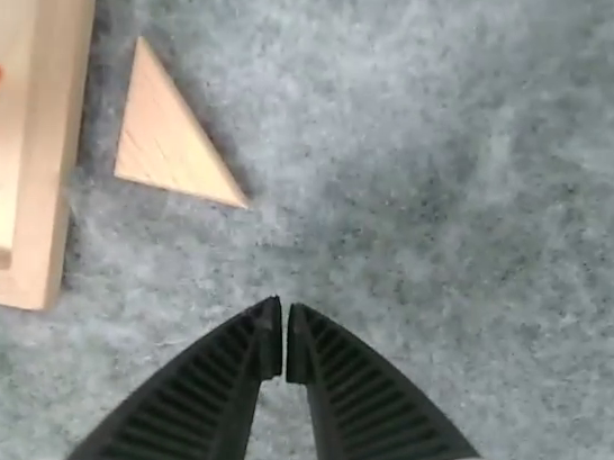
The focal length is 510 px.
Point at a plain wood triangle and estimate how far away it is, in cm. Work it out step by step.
Location: (171, 137)
Edge pixels: (114, 172), (196, 120)
Size in the image = √((196 - 114)² + (172 - 120)²) = 97 px
Physical size ≈ 2.5 cm
Depth = focal length · physical size / size in the image = 510 · 2.5 / 97 = 13.1 cm
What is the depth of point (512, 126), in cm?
13.3
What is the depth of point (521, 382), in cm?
14.6
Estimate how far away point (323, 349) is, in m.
0.11
